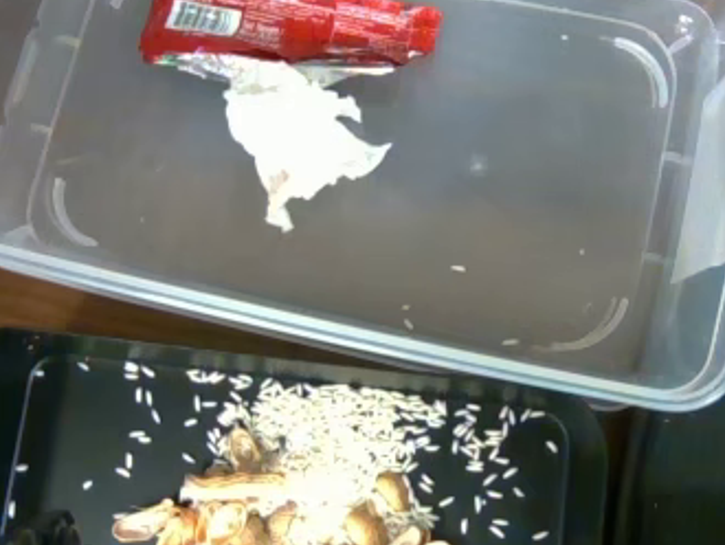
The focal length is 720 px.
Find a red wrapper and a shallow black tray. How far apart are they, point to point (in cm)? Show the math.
Red wrapper: pixel (227, 9), depth ≈ 33.9 cm
Shallow black tray: pixel (47, 414), depth ≈ 33.0 cm
Gap in the image plane ≈ 20.8 cm
Depth gap = 33.9 - 33.0 = 0.9 cm
Straight-line distance = √(gap in the image plane² + depth gap²) = √(20.8² + 0.9²) = 20.8 cm
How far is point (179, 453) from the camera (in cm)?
32.2
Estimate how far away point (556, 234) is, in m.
0.321
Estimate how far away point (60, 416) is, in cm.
32.9
